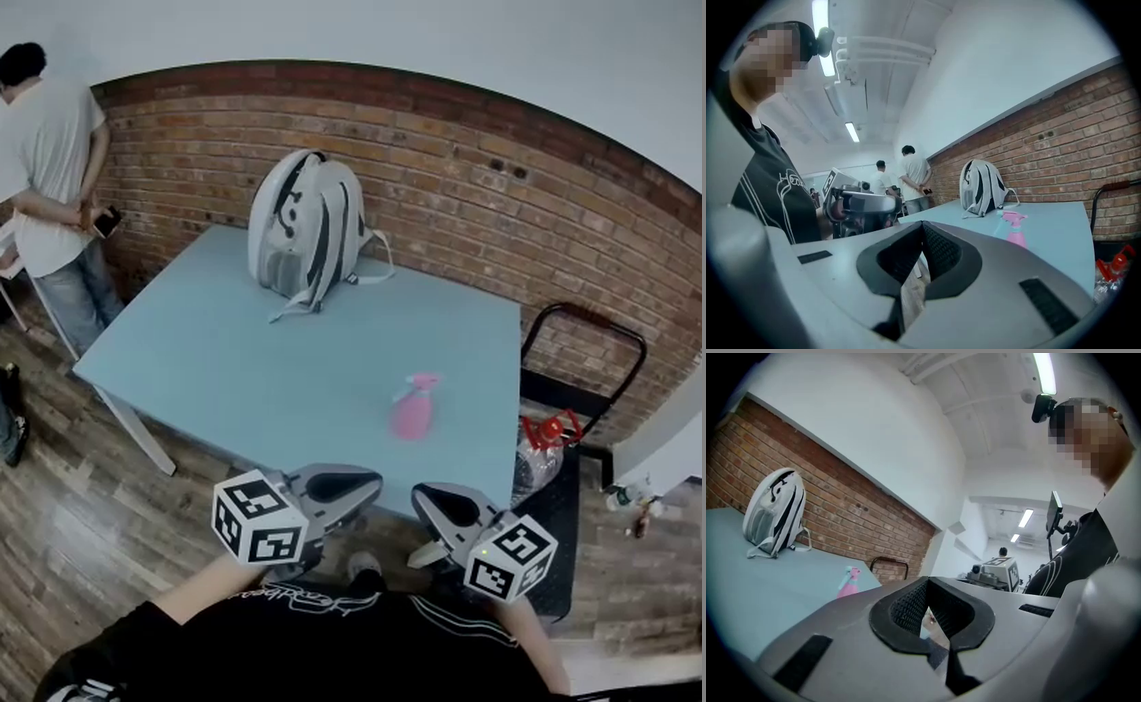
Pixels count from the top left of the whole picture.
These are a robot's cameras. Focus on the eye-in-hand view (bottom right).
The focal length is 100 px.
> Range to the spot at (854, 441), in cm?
Close to 51.1 cm.
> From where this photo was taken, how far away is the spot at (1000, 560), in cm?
Estimated at 19.9 cm.
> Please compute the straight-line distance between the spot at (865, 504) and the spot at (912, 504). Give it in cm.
Around 44.9 cm, point to point.
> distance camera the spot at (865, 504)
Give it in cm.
Roughly 80.3 cm.
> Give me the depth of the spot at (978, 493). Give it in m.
1.560 m or so.
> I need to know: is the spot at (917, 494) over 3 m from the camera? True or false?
False.
